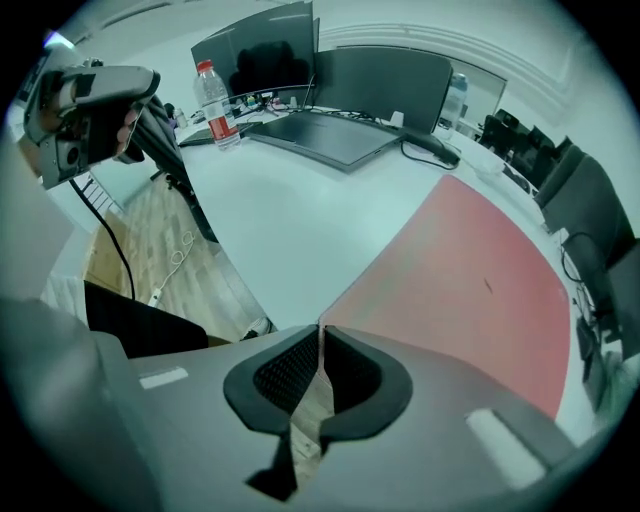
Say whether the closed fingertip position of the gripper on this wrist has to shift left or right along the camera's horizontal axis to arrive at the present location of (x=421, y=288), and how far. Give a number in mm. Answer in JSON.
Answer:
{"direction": "right", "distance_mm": 104}

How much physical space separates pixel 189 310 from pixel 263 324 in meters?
0.617

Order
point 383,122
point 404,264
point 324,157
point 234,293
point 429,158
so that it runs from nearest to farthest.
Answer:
point 404,264
point 324,157
point 429,158
point 383,122
point 234,293

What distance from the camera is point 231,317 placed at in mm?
814

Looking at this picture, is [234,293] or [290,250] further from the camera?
[234,293]

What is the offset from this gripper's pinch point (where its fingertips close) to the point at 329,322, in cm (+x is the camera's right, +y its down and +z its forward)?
(1.3, 0.5, 1.0)

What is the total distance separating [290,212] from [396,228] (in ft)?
0.431

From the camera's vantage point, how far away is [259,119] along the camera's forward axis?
1.560 feet

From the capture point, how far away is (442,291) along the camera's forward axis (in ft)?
0.415

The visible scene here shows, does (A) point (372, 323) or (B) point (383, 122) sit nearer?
(A) point (372, 323)

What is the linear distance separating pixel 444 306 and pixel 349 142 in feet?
0.989

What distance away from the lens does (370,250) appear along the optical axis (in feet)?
0.503

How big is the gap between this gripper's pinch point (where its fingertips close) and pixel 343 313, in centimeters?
2.9

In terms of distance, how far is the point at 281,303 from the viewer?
12.7 centimetres

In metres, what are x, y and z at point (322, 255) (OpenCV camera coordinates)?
(0.000, 0.003, 0.152)

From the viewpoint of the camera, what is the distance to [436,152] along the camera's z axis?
28.6cm

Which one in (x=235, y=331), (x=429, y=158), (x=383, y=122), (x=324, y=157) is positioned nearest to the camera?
(x=324, y=157)

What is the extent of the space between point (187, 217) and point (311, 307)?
1.893 meters

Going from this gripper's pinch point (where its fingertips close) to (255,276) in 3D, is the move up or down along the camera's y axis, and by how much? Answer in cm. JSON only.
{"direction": "up", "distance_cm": 2.9}

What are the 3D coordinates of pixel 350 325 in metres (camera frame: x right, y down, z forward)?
(0.023, 0.060, 0.115)

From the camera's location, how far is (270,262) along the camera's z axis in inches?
5.85

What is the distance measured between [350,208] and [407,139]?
0.341m

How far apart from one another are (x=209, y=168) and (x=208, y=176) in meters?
0.042

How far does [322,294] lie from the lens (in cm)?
13.2

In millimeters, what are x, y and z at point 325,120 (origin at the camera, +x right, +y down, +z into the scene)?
(8, -355, 326)

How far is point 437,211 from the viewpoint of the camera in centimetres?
18.3

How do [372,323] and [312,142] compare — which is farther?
[312,142]
